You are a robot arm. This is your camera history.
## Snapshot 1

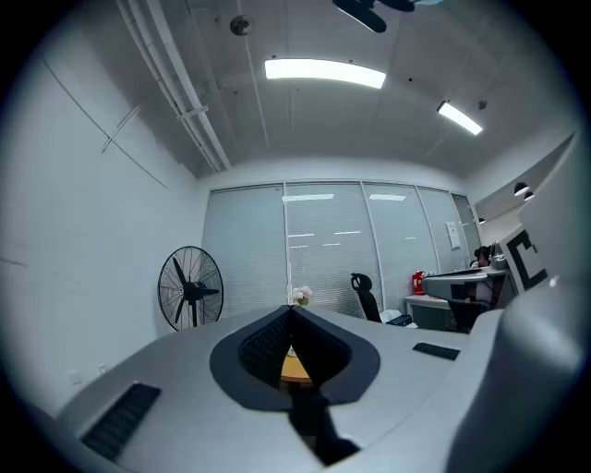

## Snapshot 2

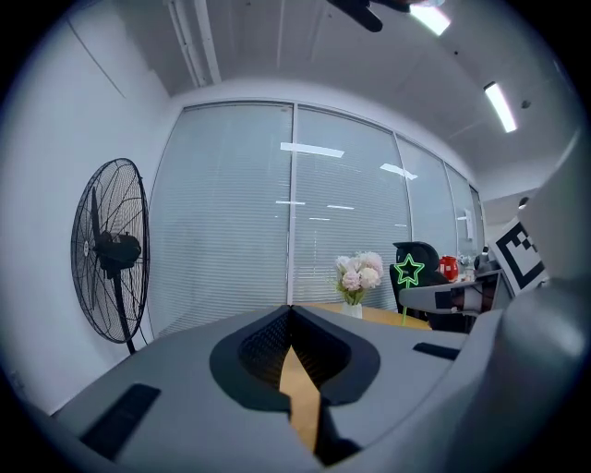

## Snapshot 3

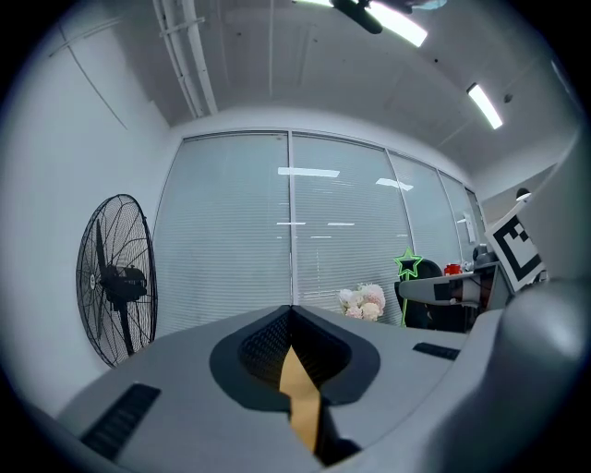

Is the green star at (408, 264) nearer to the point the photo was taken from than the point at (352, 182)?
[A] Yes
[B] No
[A] Yes
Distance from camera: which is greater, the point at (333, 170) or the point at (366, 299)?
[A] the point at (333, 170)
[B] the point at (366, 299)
[A] the point at (333, 170)
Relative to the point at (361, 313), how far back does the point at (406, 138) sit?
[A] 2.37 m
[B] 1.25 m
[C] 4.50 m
[B] 1.25 m
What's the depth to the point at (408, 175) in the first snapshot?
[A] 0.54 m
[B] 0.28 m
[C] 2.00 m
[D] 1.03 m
[C] 2.00 m
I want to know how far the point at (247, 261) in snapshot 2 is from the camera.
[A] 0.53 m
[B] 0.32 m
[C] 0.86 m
[C] 0.86 m
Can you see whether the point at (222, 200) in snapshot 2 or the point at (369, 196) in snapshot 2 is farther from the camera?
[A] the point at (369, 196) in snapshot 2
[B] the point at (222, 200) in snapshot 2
[A] the point at (369, 196) in snapshot 2
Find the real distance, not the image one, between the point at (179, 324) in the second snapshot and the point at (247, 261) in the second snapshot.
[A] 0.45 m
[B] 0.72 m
[B] 0.72 m
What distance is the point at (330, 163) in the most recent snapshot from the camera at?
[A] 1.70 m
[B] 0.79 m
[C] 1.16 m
[C] 1.16 m
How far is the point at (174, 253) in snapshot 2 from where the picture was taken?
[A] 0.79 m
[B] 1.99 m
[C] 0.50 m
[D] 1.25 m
[A] 0.79 m
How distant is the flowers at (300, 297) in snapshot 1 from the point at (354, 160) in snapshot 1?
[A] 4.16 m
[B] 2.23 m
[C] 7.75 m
[B] 2.23 m
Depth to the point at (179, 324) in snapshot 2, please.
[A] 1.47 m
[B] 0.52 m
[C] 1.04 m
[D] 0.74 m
[D] 0.74 m
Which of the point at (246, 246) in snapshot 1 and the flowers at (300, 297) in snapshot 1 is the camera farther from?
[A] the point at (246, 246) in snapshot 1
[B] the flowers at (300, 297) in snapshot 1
[A] the point at (246, 246) in snapshot 1
